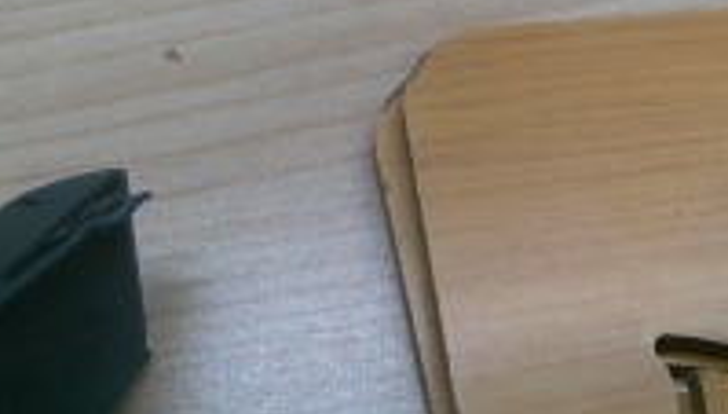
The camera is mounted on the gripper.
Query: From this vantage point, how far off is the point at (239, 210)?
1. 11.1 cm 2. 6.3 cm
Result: 1
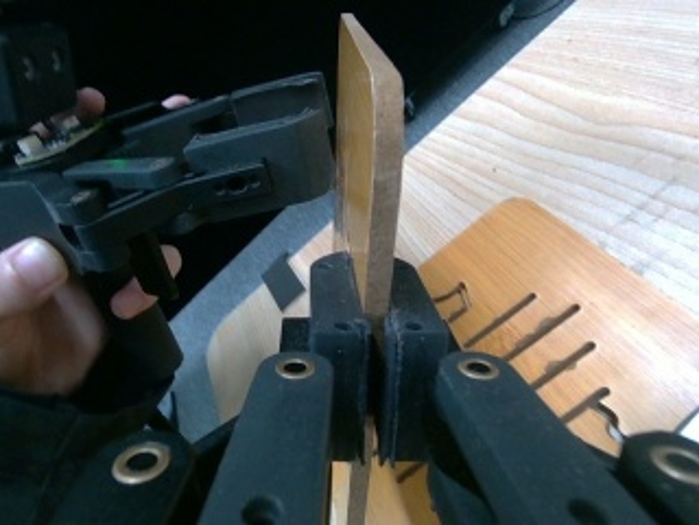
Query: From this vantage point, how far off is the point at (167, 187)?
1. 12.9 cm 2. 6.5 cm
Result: 1
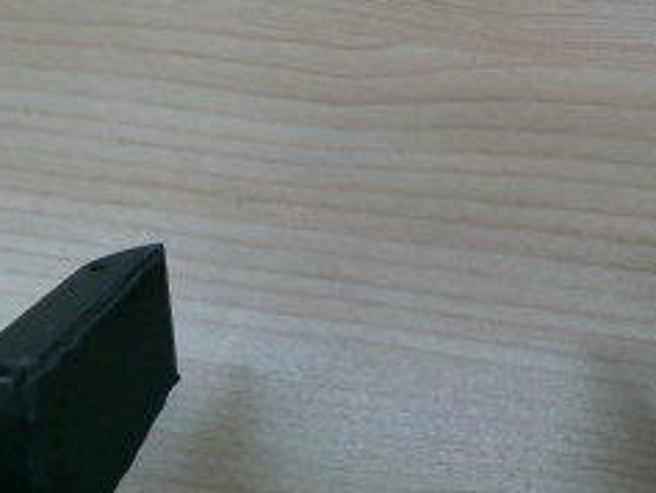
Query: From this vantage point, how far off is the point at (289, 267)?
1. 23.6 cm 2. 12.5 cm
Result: 2
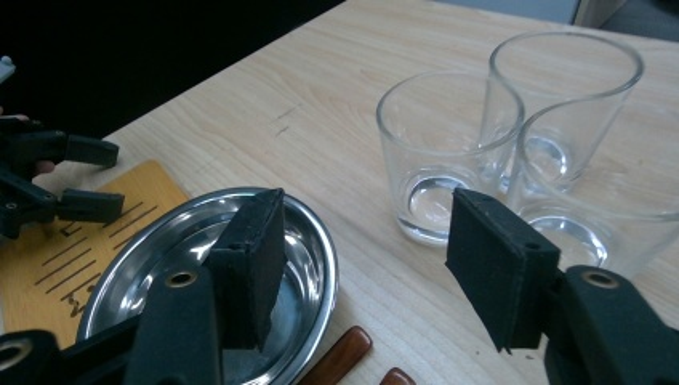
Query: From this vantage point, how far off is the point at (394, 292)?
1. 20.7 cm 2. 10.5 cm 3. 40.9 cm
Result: 1
